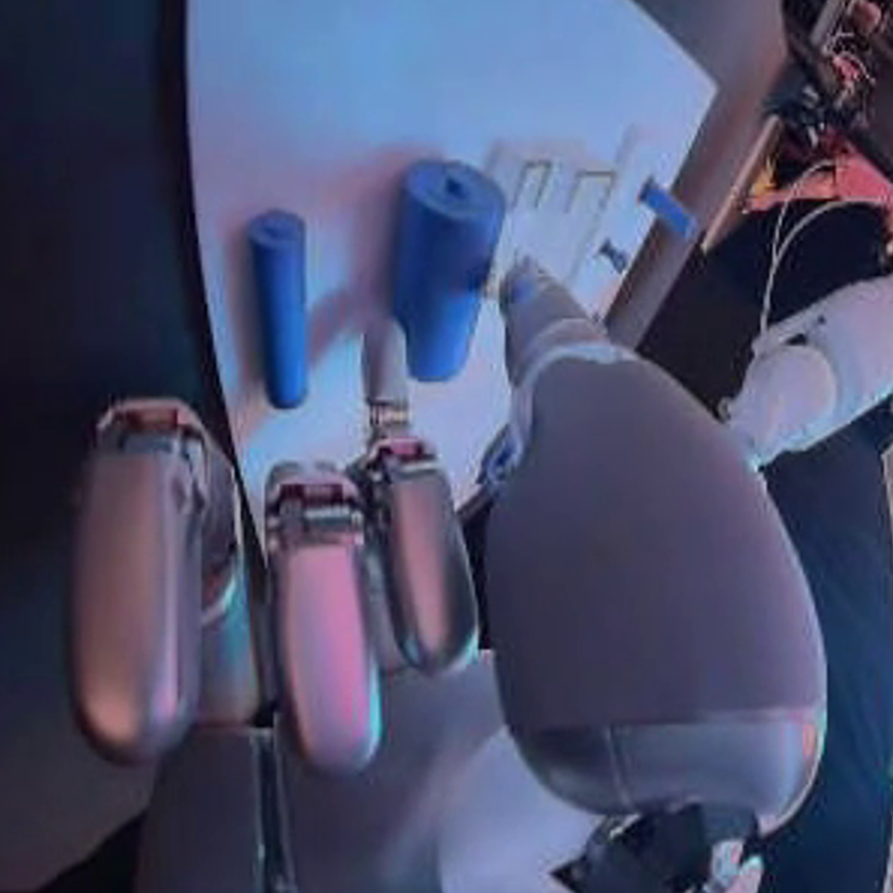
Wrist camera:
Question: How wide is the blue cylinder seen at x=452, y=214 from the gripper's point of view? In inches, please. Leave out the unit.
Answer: 1.2

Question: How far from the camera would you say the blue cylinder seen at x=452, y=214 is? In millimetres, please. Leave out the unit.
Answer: 110

